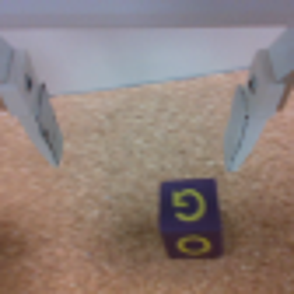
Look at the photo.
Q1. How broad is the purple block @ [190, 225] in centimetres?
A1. 3.1

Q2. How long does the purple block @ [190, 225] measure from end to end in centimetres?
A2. 4.5

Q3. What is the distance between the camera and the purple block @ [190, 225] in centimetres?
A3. 20.2

